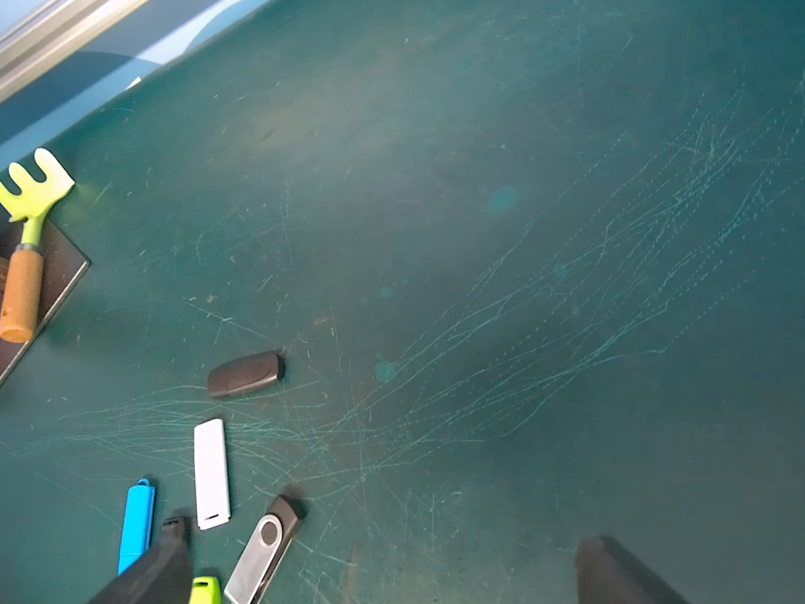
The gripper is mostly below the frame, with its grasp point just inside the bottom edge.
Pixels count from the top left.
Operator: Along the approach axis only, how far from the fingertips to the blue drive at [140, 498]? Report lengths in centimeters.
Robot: 13.8 centimeters or so.
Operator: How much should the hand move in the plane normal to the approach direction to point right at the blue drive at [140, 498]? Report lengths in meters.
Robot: Move the gripper 0.149 meters to the left and 0.124 meters down.
